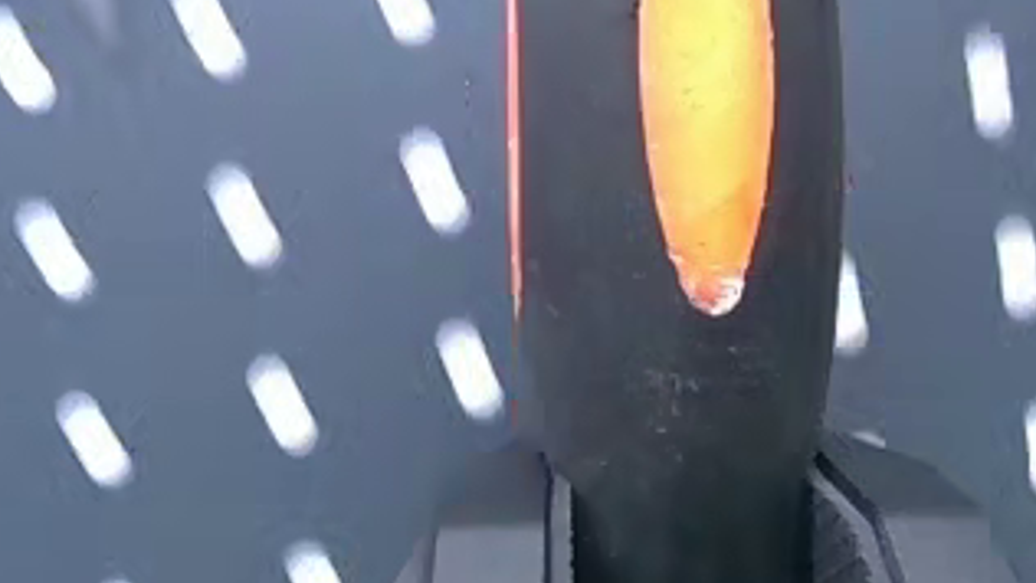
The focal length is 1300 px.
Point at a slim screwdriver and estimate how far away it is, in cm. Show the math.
Location: (677, 54)
Edges: (536, 404), (821, 404)
Apparent span = 821 - 536 = 285 px
Physical span ~ 1.9 cm
Depth = focal length * physical span / apparent span = 1300 * 1.9 / 285 = 8.7 cm
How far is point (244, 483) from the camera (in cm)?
14.0
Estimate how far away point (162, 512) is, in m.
0.139
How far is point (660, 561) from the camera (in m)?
0.083
